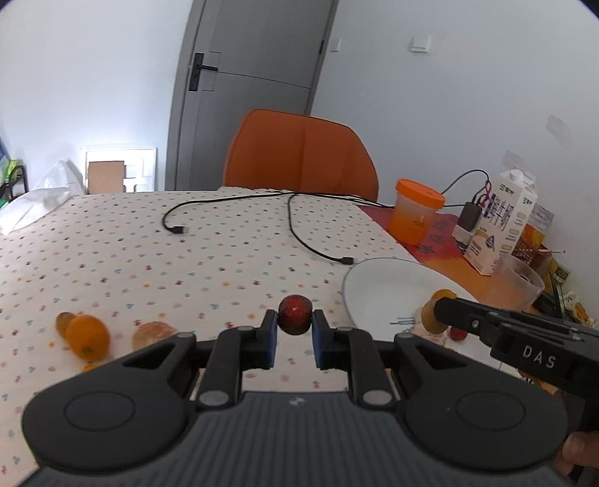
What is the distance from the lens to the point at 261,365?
0.096 metres

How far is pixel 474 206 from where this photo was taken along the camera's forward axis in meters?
0.580

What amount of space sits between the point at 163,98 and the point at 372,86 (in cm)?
115.2

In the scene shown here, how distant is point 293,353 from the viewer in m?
0.245

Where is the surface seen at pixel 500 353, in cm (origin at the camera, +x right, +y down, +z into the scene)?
(10.4, 5.3, 10.7)

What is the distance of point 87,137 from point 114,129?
0.188m

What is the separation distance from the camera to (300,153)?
796 millimetres

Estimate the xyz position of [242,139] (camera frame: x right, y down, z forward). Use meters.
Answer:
(-0.138, -0.282, 0.666)

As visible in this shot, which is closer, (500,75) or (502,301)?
(502,301)

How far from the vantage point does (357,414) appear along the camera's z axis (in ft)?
0.175

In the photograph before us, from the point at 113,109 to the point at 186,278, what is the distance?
60.80 inches

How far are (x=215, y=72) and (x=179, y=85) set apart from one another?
21.8 centimetres

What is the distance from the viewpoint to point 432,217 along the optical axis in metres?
0.497

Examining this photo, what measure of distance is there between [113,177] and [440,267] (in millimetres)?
1672

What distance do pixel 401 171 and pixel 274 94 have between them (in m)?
0.976

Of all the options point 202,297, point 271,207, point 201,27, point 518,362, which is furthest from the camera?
point 201,27

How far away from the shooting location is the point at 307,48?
1439mm

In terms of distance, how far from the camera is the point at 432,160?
941 millimetres

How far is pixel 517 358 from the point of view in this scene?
97mm

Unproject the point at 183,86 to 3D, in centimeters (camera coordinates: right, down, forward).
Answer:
(-64.7, -93.3, 129.4)

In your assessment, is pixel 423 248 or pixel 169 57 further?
pixel 169 57

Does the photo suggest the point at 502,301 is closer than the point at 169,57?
Yes

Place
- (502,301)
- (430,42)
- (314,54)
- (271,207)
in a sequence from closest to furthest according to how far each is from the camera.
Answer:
1. (502,301)
2. (271,207)
3. (430,42)
4. (314,54)
